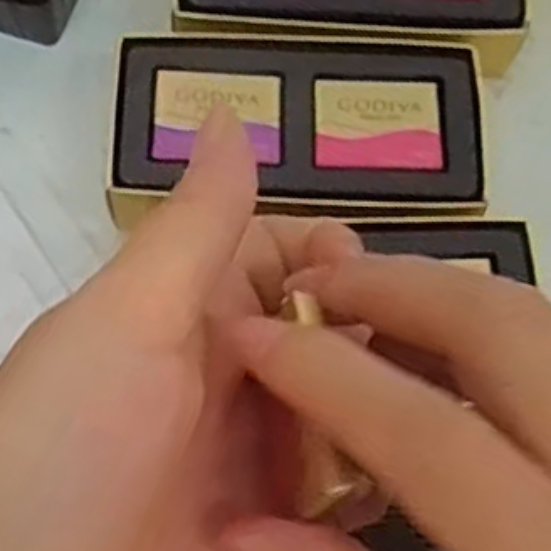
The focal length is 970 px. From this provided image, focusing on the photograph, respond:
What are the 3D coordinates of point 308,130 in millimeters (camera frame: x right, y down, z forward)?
(10, -45, 302)

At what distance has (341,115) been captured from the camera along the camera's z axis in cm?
30.5

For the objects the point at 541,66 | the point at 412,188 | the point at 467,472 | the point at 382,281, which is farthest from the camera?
the point at 541,66

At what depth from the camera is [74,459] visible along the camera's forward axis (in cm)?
15.7

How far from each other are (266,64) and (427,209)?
0.069m

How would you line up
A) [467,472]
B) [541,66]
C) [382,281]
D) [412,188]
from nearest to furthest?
[467,472], [382,281], [412,188], [541,66]

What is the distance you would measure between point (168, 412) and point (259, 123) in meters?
0.153

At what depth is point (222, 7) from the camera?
31.6 centimetres

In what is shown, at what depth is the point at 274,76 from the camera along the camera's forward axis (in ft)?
1.013

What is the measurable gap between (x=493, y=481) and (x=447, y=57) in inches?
7.48

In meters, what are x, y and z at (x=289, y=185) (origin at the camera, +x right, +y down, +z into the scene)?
(0.004, -0.027, 0.296)

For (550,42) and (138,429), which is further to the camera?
(550,42)

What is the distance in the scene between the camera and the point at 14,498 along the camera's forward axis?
15.3 centimetres

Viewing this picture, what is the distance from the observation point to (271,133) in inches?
11.89

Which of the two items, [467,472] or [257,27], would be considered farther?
[257,27]

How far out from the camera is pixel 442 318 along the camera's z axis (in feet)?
0.562

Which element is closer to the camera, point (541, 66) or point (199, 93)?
point (199, 93)

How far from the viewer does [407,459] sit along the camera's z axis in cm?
15.6

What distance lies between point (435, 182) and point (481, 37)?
54mm

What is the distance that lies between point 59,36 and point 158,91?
62 millimetres

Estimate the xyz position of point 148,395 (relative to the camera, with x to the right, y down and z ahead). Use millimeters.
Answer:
(-22, 20, 164)

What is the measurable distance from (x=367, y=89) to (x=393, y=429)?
6.85 inches

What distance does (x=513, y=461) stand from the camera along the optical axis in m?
0.156
